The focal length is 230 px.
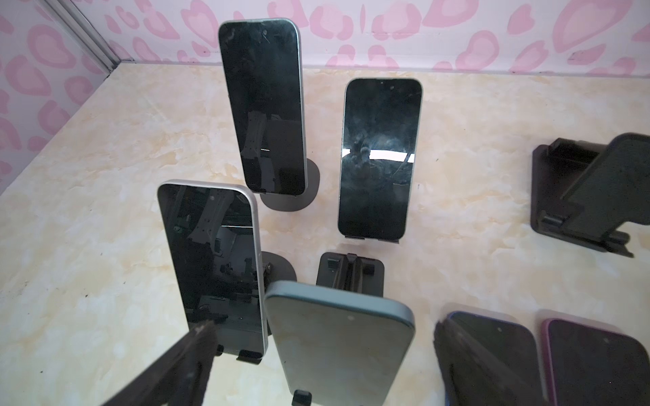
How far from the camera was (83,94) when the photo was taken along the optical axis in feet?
1.717

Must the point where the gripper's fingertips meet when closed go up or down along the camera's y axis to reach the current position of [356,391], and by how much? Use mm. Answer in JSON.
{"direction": "down", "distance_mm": 67}

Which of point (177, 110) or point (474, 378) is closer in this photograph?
point (474, 378)

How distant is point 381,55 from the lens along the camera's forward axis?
40.8cm

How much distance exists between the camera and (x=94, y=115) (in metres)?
0.436

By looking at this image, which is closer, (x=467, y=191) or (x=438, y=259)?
(x=438, y=259)

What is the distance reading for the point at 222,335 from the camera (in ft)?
0.636

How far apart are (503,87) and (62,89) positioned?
85.0 centimetres

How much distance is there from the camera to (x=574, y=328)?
0.200m

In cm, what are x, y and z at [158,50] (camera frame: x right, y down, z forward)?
(-36.7, -32.0, 50.7)

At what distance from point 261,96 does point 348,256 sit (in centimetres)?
16.6

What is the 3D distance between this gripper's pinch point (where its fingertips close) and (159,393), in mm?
54

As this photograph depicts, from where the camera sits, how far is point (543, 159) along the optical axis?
277mm

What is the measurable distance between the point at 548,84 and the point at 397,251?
0.341 metres

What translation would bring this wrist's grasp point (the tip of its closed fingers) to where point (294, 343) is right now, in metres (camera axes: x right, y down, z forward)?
(-0.015, 0.023, 0.033)

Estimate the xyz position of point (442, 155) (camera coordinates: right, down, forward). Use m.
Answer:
(0.160, -0.060, 0.304)

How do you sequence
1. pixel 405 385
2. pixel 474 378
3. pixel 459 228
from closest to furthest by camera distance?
pixel 474 378 < pixel 405 385 < pixel 459 228

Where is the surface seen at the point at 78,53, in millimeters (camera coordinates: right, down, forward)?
(-542, -311, 503)

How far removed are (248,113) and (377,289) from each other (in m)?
0.209

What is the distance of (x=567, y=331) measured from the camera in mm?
199

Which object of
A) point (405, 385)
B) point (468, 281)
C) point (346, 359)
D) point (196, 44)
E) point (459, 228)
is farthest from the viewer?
point (196, 44)

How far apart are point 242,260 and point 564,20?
0.504m

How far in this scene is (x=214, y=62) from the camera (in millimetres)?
492

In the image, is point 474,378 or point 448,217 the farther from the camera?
point 448,217

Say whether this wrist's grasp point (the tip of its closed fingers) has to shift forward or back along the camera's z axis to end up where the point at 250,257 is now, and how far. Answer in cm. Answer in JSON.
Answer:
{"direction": "forward", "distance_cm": 6.6}

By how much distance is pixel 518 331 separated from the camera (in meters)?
0.203
